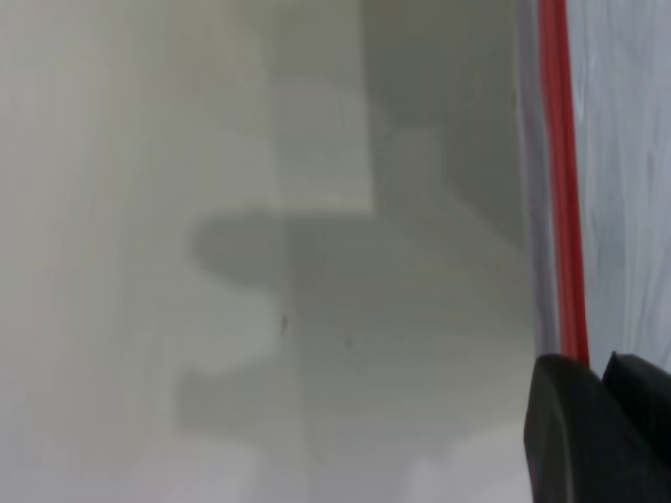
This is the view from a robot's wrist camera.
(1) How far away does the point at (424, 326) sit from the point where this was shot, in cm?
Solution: 28.4 cm
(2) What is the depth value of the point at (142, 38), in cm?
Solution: 27.3 cm
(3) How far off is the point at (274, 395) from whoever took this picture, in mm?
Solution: 282 mm
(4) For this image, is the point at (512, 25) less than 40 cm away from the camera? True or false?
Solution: true
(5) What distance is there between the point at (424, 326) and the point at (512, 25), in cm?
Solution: 13.7 cm
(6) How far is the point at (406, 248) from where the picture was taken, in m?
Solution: 0.280 m
